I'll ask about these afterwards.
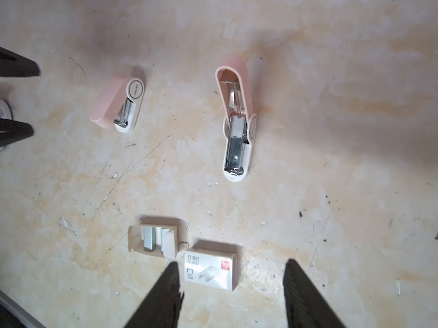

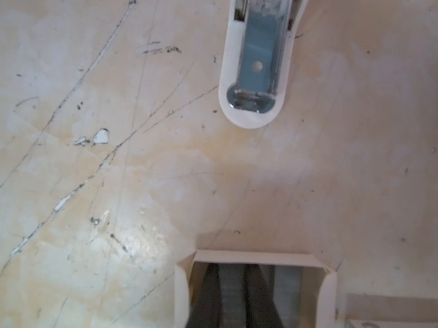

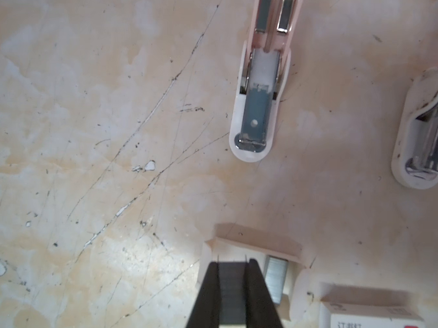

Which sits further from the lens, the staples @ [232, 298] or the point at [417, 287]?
The point at [417, 287].
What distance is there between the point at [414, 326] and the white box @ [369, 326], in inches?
Approx. 1.0 inches.
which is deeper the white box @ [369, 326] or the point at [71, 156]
The point at [71, 156].
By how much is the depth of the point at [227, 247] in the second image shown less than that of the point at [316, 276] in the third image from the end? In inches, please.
3.9 inches.
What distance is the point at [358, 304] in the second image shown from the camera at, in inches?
Approx. 4.0 inches.
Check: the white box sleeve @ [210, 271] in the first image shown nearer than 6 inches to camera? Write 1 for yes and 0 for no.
0
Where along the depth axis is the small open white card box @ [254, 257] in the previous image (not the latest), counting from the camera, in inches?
Approx. 3.7 inches.
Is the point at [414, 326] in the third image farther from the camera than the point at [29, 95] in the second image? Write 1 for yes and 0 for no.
1
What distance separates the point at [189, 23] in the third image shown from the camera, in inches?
Approx. 5.7 inches.
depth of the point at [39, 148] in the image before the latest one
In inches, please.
Approx. 3.9 inches.
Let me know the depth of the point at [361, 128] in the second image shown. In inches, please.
Approx. 3.7 inches.
